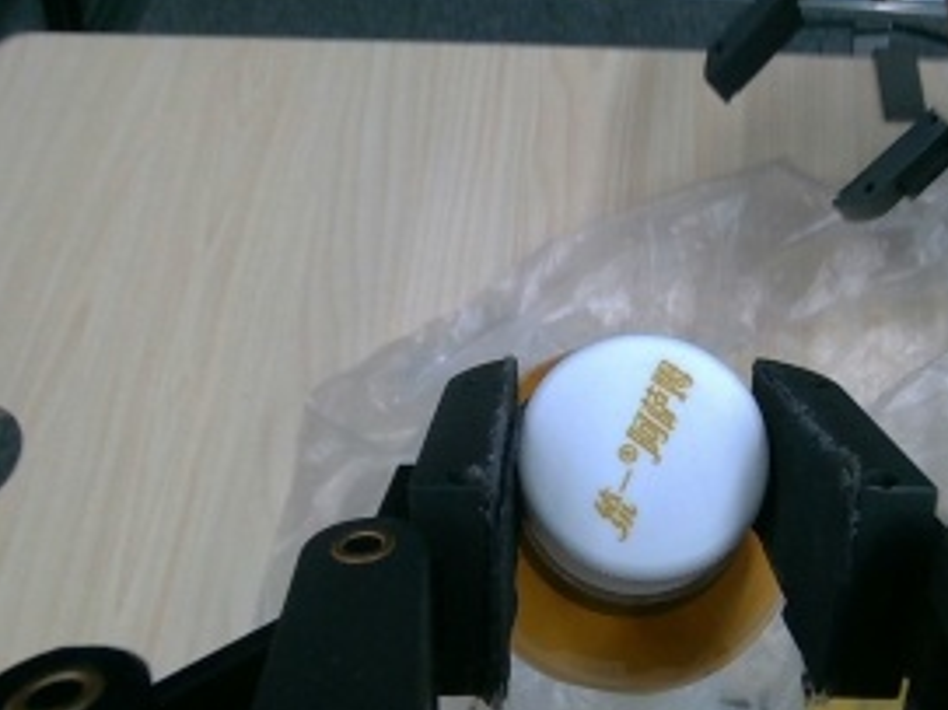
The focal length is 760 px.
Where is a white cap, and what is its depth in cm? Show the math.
Location: (645, 431)
Edge pixels: (519, 468), (767, 468)
Apparent size = 767 - 519 = 248 px
Actual size ≈ 3.0 cm
Distance = focal length · actual size / apparent size = 760 · 3.0 / 248 = 9.2 cm
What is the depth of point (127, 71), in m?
0.429
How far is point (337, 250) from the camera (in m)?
0.380
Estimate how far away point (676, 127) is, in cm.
39.0
